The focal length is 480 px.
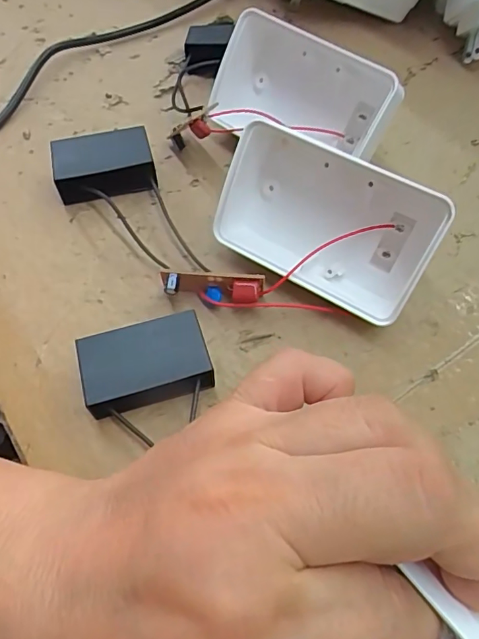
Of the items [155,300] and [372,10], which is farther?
[372,10]

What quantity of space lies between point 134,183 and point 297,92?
101 mm

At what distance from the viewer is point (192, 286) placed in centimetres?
21.2

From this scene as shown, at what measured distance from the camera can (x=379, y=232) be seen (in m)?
0.21

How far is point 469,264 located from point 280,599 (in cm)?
18.8

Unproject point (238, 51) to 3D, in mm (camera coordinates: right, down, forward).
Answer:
(-1, -138, 248)

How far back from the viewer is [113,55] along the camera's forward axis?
31.1 cm

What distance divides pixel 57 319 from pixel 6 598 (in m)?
0.12

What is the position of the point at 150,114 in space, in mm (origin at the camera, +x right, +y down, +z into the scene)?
(-53, -121, 283)

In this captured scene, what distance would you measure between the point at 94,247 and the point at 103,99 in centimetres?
11.4

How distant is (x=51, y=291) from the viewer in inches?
8.67

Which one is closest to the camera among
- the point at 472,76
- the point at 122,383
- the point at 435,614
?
the point at 435,614

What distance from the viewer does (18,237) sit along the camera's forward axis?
0.775 feet

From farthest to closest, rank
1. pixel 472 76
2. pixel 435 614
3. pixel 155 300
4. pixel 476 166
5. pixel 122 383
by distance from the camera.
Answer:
pixel 472 76 > pixel 476 166 > pixel 155 300 > pixel 122 383 > pixel 435 614

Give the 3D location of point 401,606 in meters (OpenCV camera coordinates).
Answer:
(0.035, 0.062, 0.104)

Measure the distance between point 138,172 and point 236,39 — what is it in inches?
3.30

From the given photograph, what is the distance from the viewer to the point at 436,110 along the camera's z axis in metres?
0.28

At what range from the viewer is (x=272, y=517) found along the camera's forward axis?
0.317 ft

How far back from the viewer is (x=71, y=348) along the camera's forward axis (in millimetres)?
204

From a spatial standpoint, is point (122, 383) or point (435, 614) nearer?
point (435, 614)

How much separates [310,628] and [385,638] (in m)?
0.02

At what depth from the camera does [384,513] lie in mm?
94

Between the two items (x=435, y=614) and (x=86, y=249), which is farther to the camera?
(x=86, y=249)
